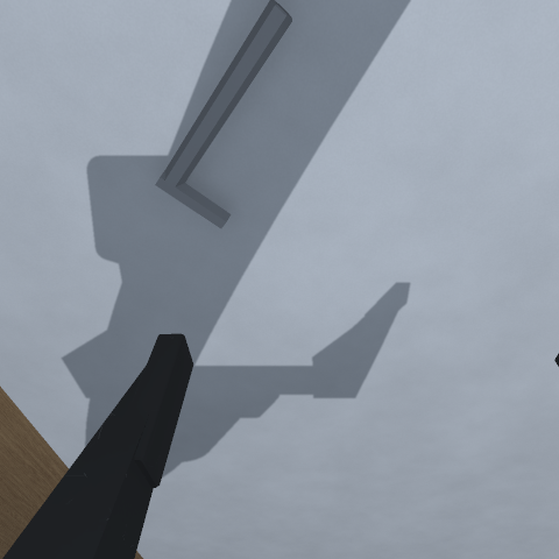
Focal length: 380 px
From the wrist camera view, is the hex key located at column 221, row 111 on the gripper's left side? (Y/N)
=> Y
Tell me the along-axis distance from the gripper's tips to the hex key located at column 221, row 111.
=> 0.073 m
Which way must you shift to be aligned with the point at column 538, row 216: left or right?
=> Right
